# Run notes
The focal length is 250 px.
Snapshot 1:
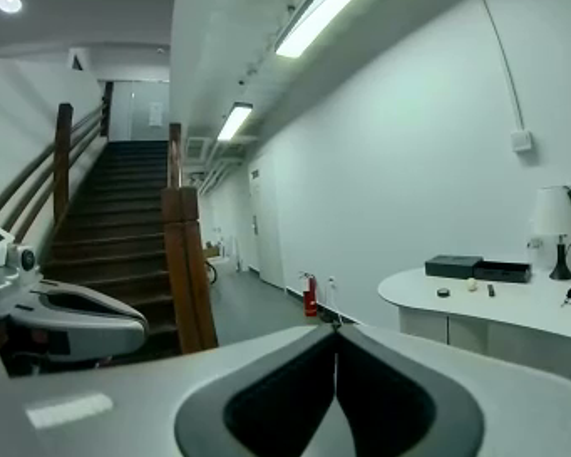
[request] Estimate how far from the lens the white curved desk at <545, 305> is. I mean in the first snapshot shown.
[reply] 20.4 inches
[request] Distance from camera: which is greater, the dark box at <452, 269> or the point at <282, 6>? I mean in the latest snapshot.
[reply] the point at <282, 6>
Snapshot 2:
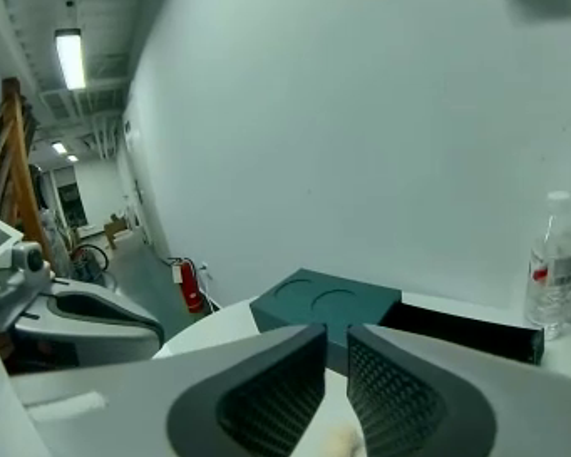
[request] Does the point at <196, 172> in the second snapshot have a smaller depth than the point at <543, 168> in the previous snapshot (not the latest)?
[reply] no
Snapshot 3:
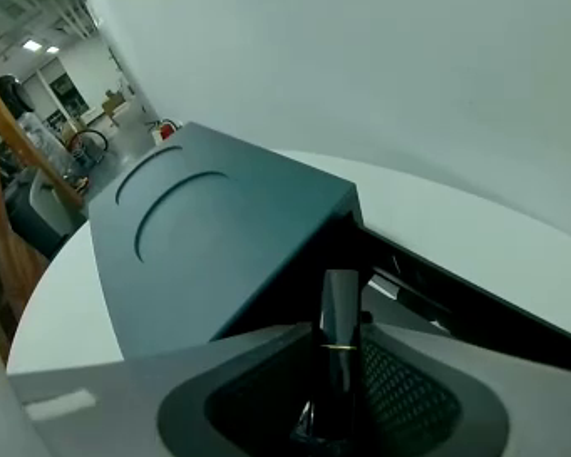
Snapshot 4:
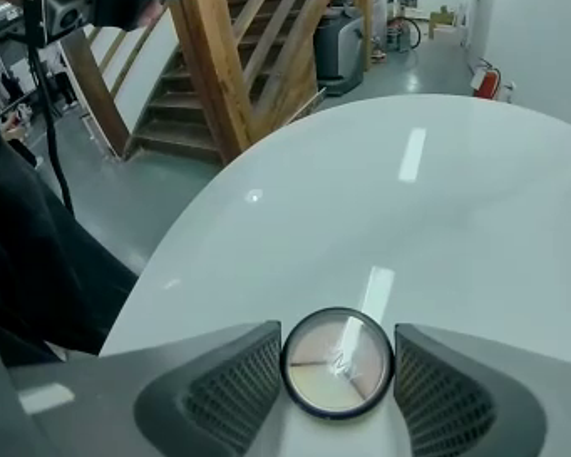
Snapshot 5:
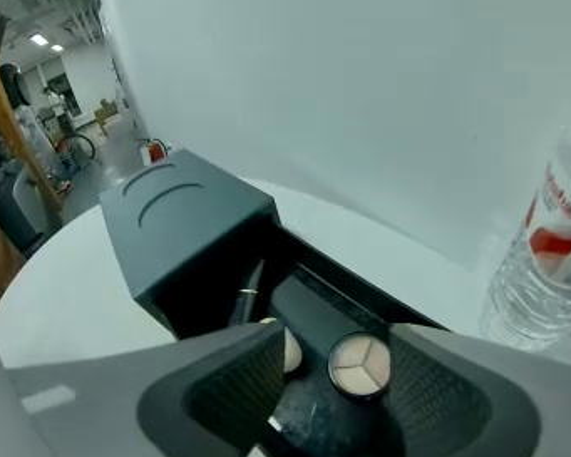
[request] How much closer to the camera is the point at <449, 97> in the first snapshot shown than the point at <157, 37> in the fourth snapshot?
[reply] 26.9 inches
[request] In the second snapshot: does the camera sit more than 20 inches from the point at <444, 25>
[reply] no
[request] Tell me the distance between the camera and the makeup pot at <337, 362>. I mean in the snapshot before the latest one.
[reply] 4.7 inches
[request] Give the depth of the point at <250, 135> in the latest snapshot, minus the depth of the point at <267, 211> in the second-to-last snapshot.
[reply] 9.9 inches
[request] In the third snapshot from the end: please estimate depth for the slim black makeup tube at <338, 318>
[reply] 4.6 inches
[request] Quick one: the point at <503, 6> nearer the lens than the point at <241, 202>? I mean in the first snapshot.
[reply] yes
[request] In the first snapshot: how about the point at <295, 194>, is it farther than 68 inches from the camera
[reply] yes
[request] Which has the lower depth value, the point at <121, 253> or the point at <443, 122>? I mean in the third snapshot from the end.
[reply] the point at <443, 122>
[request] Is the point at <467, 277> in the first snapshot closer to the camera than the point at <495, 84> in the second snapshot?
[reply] no
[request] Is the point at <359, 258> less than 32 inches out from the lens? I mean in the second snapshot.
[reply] yes
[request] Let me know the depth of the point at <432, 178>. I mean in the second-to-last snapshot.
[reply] 7.2 inches
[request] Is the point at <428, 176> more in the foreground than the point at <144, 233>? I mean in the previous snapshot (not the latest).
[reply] yes
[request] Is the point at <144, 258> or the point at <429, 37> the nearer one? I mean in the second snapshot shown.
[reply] the point at <429, 37>
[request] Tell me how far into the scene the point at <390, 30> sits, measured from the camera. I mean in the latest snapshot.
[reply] 5.6 inches
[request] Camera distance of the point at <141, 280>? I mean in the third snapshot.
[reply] 6.0 inches
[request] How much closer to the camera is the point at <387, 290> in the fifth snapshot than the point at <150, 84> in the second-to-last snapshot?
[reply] 65.9 inches
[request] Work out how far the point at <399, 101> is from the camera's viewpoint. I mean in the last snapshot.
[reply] 6.8 inches
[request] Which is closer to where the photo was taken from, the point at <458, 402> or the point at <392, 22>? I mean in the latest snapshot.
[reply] the point at <458, 402>
